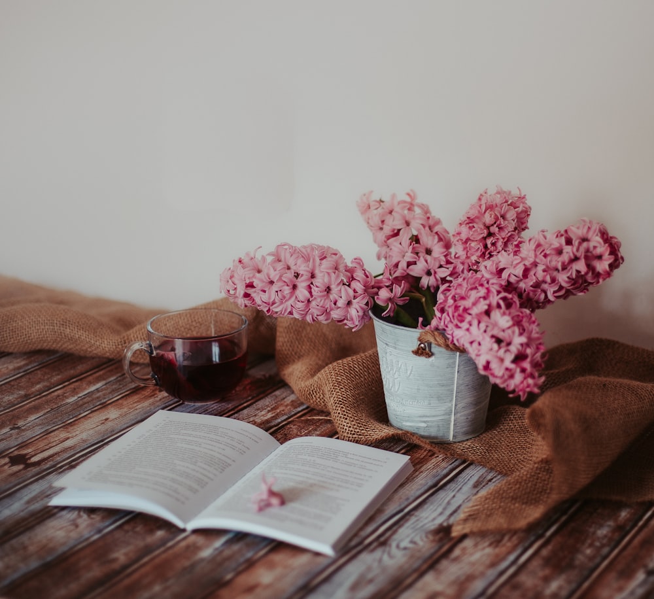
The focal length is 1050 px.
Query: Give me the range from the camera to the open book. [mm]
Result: 867 mm.
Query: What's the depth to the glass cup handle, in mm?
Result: 1027 mm.
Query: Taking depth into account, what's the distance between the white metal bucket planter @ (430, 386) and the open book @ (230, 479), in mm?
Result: 189 mm.
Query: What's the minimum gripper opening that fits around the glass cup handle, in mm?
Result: 31 mm.
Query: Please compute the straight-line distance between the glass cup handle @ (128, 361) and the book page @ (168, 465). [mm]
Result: 185 mm.
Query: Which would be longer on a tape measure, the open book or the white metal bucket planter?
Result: The open book.
